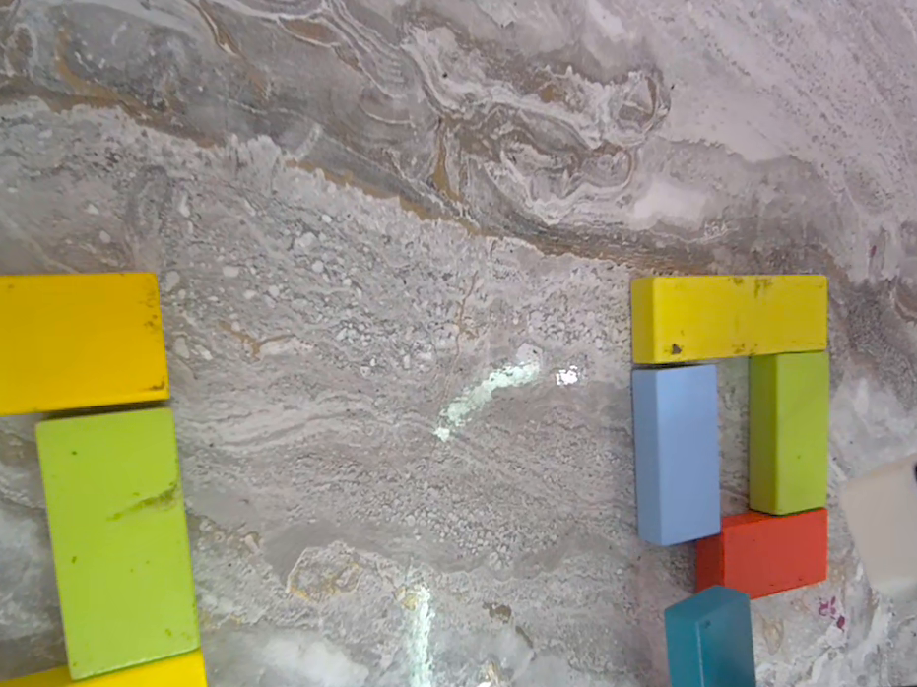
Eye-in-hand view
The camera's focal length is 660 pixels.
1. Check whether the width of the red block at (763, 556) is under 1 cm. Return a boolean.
False
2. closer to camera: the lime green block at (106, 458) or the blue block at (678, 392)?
The lime green block.
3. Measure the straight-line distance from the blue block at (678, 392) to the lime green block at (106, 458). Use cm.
Approximately 18.1 cm.
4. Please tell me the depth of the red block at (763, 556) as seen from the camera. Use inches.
Approximately 10.4 in.
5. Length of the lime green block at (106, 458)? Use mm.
Approximately 60 mm.
